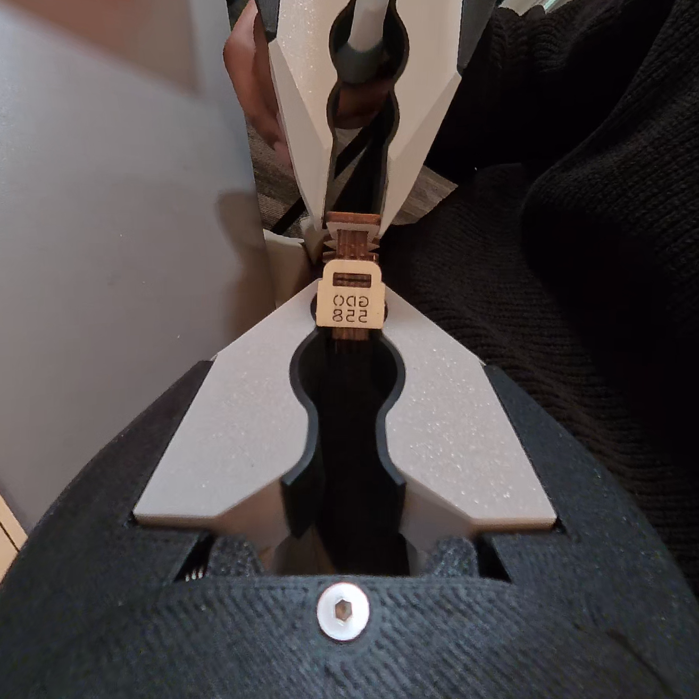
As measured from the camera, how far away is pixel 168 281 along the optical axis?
0.163 meters

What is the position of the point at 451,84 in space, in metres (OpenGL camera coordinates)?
(0.036, 0.093, -0.144)

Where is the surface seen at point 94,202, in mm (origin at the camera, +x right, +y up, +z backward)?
(-94, 55, -155)

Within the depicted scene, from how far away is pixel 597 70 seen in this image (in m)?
0.278

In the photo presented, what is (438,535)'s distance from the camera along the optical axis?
70 millimetres

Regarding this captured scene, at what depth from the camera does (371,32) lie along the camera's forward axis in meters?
0.176

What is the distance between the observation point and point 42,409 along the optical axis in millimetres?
121

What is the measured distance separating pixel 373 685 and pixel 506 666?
14 mm

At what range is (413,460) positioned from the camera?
0.244 feet

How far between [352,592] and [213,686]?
17mm

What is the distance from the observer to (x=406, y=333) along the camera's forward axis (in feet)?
0.341

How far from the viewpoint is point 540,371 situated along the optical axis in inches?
8.21

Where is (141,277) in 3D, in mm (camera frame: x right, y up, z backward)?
(-76, 27, -156)

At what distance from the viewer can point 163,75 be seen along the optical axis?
20.6 cm
